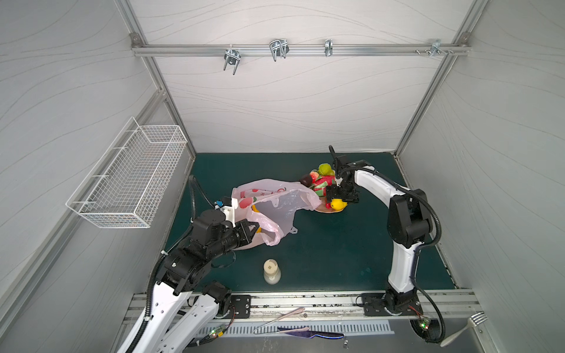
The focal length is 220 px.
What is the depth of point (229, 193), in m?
1.039
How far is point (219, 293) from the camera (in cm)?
65.4
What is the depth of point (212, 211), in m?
0.520
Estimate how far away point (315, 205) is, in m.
0.879
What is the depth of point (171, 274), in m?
0.446
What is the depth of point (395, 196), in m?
0.558
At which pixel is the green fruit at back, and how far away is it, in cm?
(324, 169), 103.2 cm
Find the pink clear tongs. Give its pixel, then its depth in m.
(290, 313), 0.734 m
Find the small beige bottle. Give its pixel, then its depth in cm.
(272, 274), 73.7 cm
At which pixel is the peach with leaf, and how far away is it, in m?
(314, 175), 1.023 m
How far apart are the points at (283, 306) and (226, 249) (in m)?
0.384
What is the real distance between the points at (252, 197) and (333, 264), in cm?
44.2
